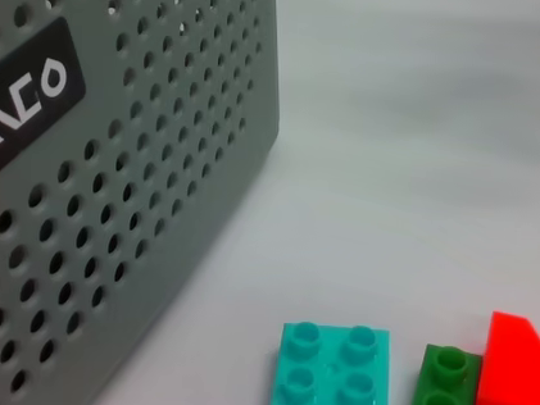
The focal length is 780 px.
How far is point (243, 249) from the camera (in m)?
0.281
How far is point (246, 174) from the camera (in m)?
0.293
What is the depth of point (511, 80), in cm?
36.4
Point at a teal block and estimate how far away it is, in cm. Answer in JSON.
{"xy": [331, 381], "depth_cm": 21.7}
